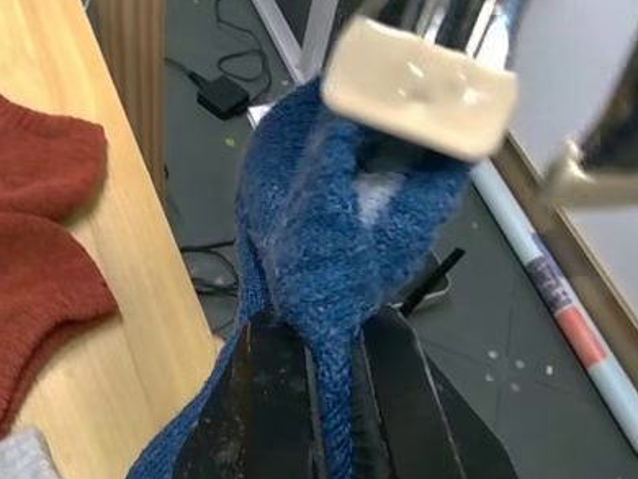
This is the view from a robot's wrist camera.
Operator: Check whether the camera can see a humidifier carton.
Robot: No
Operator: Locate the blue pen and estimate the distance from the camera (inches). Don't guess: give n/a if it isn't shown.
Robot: n/a
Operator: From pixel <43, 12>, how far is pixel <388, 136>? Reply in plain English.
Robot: Taking depth into account, pixel <43, 12> and pixel <388, 136> are 13.3 inches apart.
